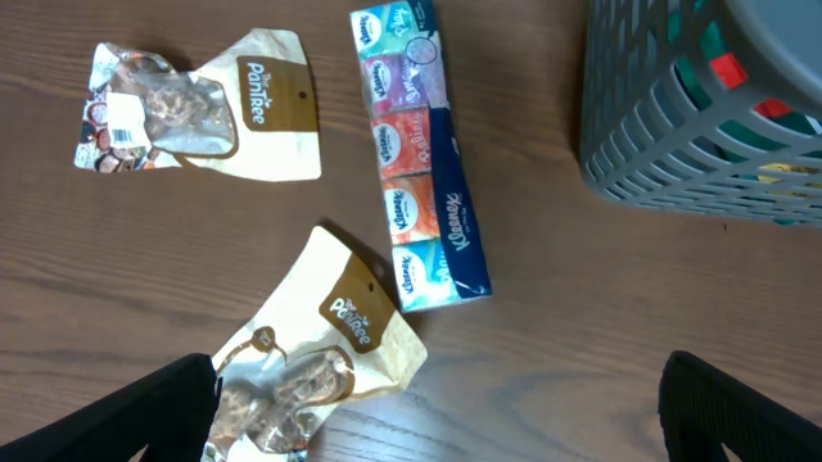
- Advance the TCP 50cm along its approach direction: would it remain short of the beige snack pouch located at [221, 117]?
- no
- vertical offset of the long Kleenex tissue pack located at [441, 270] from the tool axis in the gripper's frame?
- 3.8in down
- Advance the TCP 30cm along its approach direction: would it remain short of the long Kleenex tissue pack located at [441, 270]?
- no
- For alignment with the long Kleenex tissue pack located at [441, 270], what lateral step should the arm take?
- 0.8in to the right
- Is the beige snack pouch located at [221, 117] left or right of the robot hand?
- left
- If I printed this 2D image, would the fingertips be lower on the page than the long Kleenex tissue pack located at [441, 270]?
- yes
